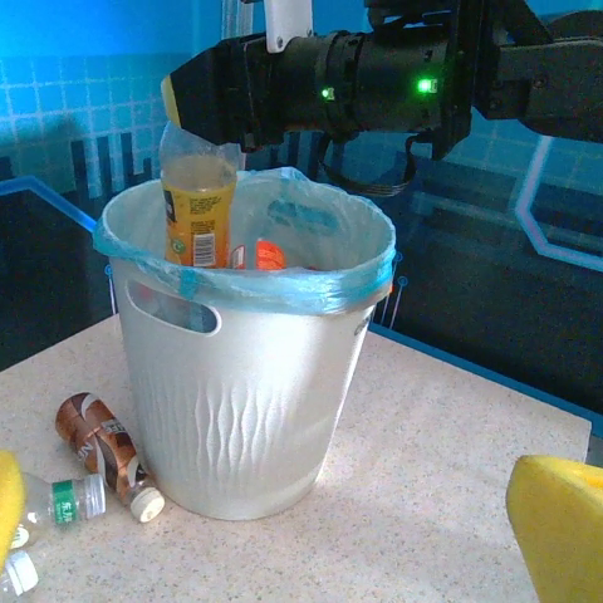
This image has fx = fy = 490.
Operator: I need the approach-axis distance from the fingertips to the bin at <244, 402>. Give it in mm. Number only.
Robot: 262
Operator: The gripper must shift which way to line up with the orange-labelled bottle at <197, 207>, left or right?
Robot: left
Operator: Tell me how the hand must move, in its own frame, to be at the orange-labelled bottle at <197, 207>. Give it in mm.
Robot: left by 51, down by 33, forward by 293
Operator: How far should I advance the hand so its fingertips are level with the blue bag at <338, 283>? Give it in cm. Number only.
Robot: 26.3
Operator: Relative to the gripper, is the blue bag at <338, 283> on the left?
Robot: no
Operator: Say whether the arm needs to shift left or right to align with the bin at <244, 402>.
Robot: left
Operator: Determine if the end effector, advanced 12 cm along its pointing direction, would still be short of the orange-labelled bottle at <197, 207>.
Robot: yes
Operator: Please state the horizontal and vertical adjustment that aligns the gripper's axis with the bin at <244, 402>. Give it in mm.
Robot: left by 16, down by 192
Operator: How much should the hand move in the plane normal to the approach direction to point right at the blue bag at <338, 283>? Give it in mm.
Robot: right by 55, down by 81
